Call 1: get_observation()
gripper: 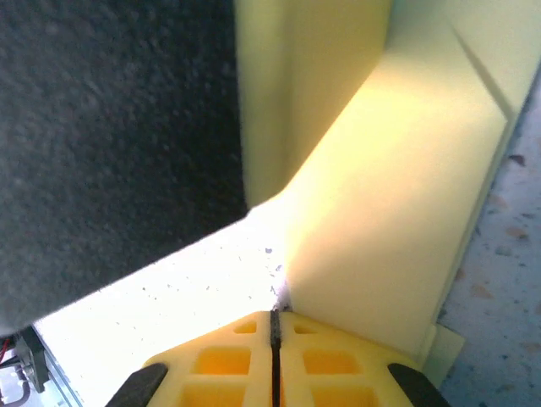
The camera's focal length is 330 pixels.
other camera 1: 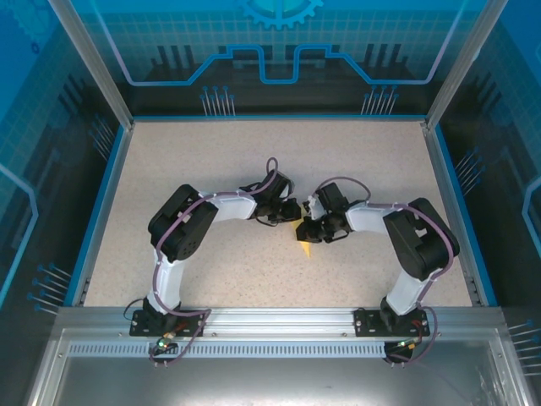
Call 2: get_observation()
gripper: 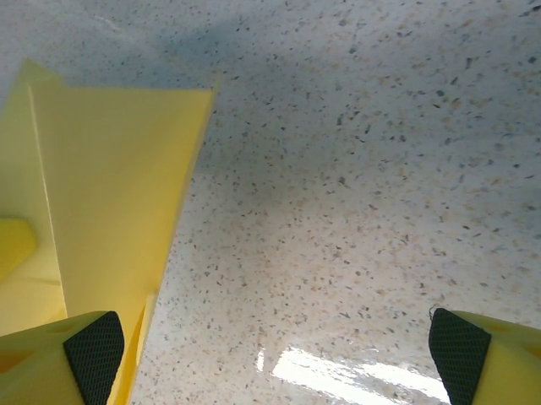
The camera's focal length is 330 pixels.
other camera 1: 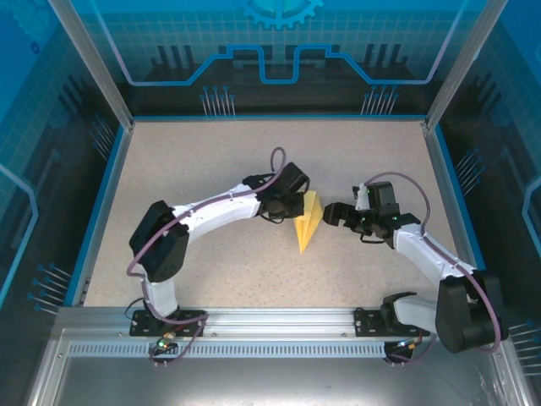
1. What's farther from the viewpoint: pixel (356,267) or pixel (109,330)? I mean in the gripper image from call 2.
Pixel (356,267)
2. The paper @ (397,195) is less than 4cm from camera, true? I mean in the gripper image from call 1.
No
